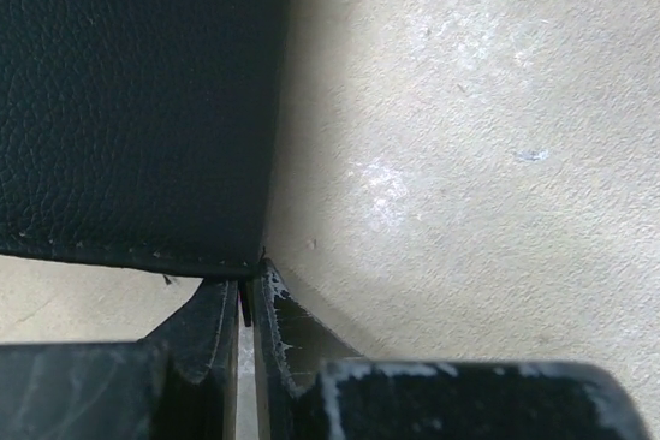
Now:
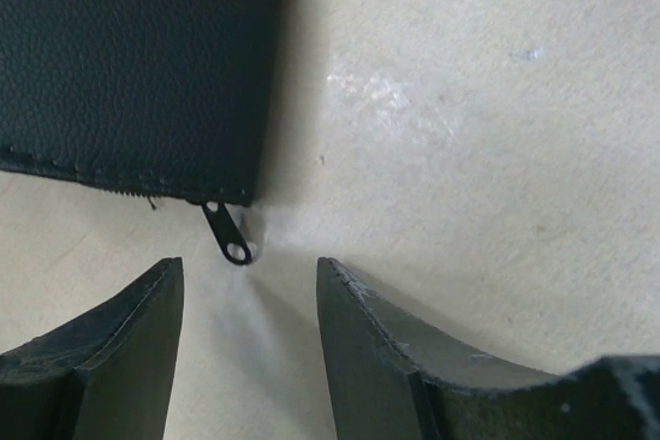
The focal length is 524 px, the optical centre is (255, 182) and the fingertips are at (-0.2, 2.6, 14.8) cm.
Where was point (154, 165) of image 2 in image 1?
[148, 235]
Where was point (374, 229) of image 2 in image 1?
[365, 323]
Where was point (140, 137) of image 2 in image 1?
[132, 200]
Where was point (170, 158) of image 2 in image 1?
[167, 225]
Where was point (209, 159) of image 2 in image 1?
[213, 226]
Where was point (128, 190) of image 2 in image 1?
[114, 265]
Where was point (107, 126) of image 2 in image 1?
[93, 186]
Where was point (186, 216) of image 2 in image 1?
[164, 288]
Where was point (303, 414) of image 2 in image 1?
out of view
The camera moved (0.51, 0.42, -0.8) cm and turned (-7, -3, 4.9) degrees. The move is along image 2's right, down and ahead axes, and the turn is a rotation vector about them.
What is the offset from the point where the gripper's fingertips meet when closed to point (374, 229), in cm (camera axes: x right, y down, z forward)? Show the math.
Same point in image 1: (365, 323)
Lens distortion: small
Without the rotation = (365, 323) rotated by (7, 3, -4.9) degrees = (400, 247)
Disparity in x = 400 - 374 = 26 px
Pixels from centre = 400 - 255 = 145 px
Depth = (focal length × move right - pixels from centre × move ahead) / disparity = (524 × 0.51 - 145 × (-0.8)) / 26 = (267.24 - (-116)) / 26 = 383.24 / 26 = 14.7 cm
Right of the camera = (x - centre x) × depth / focal length = (374 - 255) × 14.7 / 524 = 3.3 cm
Down from the camera = (y - centre y) × depth / focal length = (229 - 182) × 14.7 / 524 = 1.3 cm
From the fingertips = (right, down, depth) - fingertips = (3.3, 1.3, 14.7) - (-0.2, 2.6, 14.8) = (3.5, -1.3, -0.1) cm
Between the fingers? maybe
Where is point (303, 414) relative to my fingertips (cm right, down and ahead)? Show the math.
Same point in image 1: out of view, so can't triangulate
Estimated depth ≈ 15.3 cm
Right of the camera = (x - centre x) × depth / focal length = (303 - 255) × 15.3 / 524 = 1.4 cm
Down from the camera = (y - centre y) × depth / focal length = (414 - 182) × 15.3 / 524 = 6.8 cm
From the fingertips = (right, down, depth) - fingertips = (1.4, 6.8, 15.3) - (-0.2, 2.6, 14.8) = (1.6, 4.2, 0.5) cm
Between the fingers? no
